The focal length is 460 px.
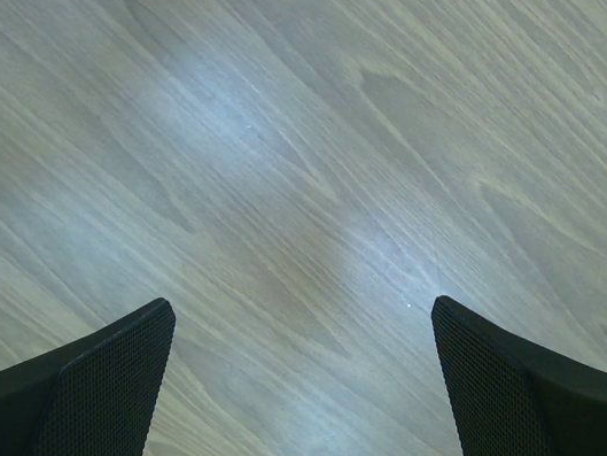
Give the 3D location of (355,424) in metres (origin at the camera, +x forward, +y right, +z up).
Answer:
(0.309, 0.036, -0.137)

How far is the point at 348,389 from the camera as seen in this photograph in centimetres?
30.7

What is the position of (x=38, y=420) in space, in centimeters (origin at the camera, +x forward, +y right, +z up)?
(7.9, -4.7, -3.4)

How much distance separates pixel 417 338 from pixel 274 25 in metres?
0.226

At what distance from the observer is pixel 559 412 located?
0.229ft

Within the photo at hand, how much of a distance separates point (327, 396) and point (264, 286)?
3.48 inches

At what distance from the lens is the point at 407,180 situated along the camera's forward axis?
30.1cm

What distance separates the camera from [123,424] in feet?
0.366

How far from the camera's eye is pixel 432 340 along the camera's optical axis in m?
0.307

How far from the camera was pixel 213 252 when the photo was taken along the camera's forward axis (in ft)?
0.989

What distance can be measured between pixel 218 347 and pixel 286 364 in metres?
0.047

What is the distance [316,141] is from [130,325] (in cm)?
20.4

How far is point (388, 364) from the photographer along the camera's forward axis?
1.007 feet

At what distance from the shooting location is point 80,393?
93mm

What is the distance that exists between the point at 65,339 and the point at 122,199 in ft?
0.334

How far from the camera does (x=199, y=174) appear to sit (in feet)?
0.981

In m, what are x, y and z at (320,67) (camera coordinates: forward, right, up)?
(0.297, 0.011, 0.103)

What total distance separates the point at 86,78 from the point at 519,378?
30.3 centimetres
